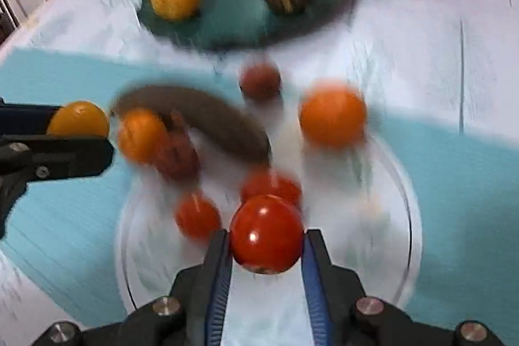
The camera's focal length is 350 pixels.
Between the larger orange at column 332, row 113 and the small dark red fruit at column 259, row 81, the tinier object in reality is the small dark red fruit.
Horizontal move in the image needed to bring the small dark red fruit at column 259, row 81 to the small orange fruit at column 140, row 135: left.
Left/right direction to push the larger orange at column 332, row 113 to the dark reddish fruit at column 177, row 158: left.
